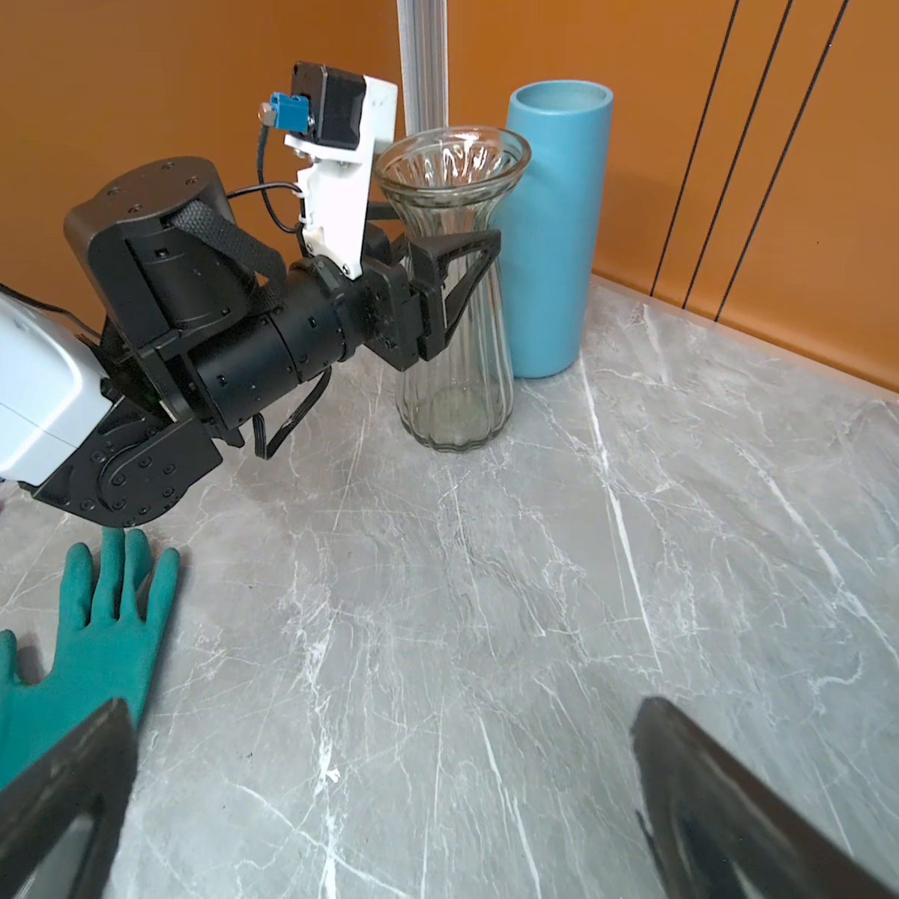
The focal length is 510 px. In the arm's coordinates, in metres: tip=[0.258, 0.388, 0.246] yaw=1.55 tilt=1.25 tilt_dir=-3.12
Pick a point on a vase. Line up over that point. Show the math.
Vase: at (443, 413)
Spot straight below the gripper: (435, 876)
Offset right in the image ~ 0.031 m
Offset up in the image ~ 0.284 m
Image right, in the arm's axes = (cos(yaw), sin(yaw)) = (cos(1.55), sin(1.55)) = (0.021, 1.000)
Image up, in the arm's axes = (-sin(yaw), cos(yaw)) = (-1.000, 0.021)
Move = offset right * image right + offset up * image up = 0.031 * (0.021, 1.000) + 0.284 * (-1.000, 0.021) = (-0.283, 0.037) m
Target = tip + move = (0.258, 0.388) + (-0.283, 0.037) = (-0.025, 0.425) m
Length of the move = sqrt((-0.283)**2 + 0.037**2) = 0.285 m
Lined up to begin with (within 0.02 m)? 0.285 >= 0.02, so no
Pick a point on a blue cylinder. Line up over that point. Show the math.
Blue cylinder: at (548, 216)
Spot straight below the gripper: (435, 876)
Offset right in the image ~ 0.121 m
Offset up in the image ~ 0.346 m
Image right, in the arm's axes = (cos(yaw), sin(yaw)) = (cos(1.55), sin(1.55)) = (0.021, 1.000)
Image up, in the arm's axes = (-sin(yaw), cos(yaw)) = (-1.000, 0.021)
Move = offset right * image right + offset up * image up = 0.121 * (0.021, 1.000) + 0.346 * (-1.000, 0.021) = (-0.343, 0.128) m
Target = tip + move = (0.258, 0.388) + (-0.343, 0.128) = (-0.085, 0.516) m
Length of the move = sqrt((-0.343)**2 + 0.128**2) = 0.366 m
Lined up to begin with (within 0.02 m)? 0.366 >= 0.02, so no
